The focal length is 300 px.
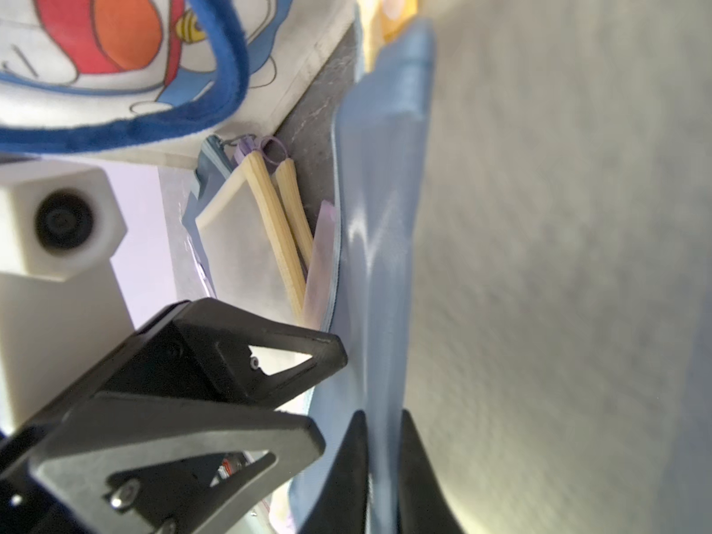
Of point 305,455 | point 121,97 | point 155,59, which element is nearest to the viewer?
point 305,455

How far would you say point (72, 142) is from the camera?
0.516ft

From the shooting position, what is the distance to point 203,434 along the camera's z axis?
98 mm

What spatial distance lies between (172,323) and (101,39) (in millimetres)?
109

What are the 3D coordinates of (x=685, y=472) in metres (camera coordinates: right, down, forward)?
(0.100, 0.058, 0.085)

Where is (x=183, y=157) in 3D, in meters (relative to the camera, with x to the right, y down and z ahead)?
(-0.141, -0.085, 0.257)

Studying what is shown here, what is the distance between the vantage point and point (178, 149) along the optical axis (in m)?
0.248

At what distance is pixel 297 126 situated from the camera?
216 mm

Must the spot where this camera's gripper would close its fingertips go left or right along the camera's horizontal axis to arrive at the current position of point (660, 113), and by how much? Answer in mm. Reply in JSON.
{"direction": "right", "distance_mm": 74}

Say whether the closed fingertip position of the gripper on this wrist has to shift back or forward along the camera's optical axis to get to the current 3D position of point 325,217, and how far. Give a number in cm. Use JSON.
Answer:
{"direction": "forward", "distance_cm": 10.4}

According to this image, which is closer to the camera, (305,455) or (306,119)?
(305,455)

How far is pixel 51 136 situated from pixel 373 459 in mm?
200

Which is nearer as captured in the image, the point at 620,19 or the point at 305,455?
the point at 620,19

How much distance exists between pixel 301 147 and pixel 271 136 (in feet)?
0.123

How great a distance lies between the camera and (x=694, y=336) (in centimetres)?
7.8

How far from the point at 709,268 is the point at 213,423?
149 millimetres

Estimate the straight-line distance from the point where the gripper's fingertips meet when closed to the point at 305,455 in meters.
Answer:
0.039

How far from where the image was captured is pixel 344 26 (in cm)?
16.2

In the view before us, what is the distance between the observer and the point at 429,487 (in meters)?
0.068

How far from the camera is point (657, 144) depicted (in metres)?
0.075

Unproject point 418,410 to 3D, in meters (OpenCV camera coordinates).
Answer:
(0.035, 0.073, 0.164)

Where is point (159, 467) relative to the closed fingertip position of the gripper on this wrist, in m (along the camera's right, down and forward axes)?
(-0.074, 0.015, 0.013)

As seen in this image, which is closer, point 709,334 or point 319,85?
point 709,334

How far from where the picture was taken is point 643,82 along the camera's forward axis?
75mm

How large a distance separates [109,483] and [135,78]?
16.0cm

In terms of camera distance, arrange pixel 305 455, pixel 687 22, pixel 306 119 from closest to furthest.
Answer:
1. pixel 687 22
2. pixel 305 455
3. pixel 306 119
